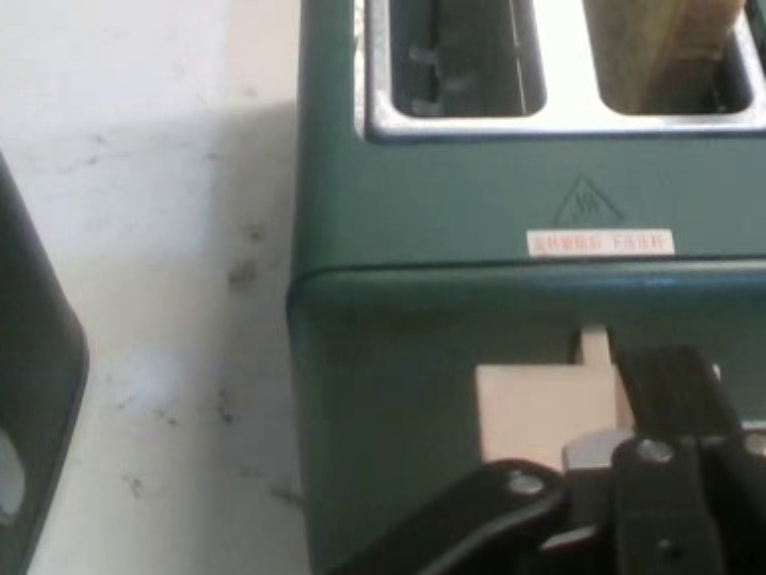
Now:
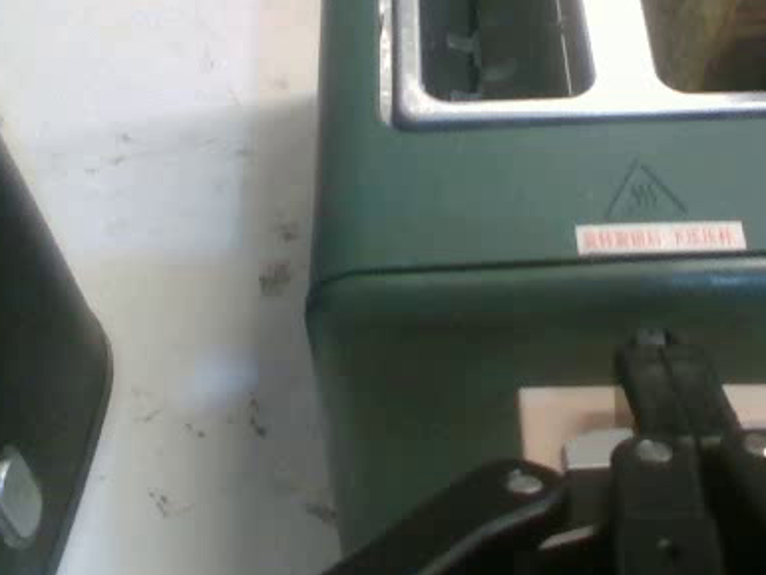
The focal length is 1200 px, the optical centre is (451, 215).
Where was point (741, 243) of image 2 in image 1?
[670, 249]
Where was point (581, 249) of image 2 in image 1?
[532, 252]
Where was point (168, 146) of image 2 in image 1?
[140, 149]
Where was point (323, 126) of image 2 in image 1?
[302, 135]
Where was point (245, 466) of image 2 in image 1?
[214, 451]
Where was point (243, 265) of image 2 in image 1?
[212, 263]
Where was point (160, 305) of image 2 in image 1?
[132, 300]
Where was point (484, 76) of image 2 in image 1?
[444, 86]
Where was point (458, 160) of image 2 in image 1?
[424, 170]
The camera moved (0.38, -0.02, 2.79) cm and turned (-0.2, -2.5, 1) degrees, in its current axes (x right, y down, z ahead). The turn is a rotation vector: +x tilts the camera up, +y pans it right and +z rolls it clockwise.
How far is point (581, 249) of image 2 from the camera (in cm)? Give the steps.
Match in image 1: (532, 252)
Lens distortion: small
With the camera's turn undone = (532, 252) rotated by (0.2, 2.5, -1) degrees = (585, 246)
Parallax in x = 585 - 581 = 4 px, too small to triangulate
Depth by eye ~ 21.6 cm
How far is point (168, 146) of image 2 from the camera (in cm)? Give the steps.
Match in image 1: (140, 149)
Lens distortion: small
With the camera's turn undone = (140, 149) rotated by (0.2, 2.5, -1) degrees = (194, 150)
Parallax in x = 194 - 168 = 26 px
Pixels from centre = 194 - 451 = -257 px
Depth = (focal length * move right - pixels from centre * move ahead) / parallax = (1200 * 0.38 - (-257) * 2.79) / 26 = (456 - (-717.03)) / 26 = 1173.03 / 26 = 45.1 cm
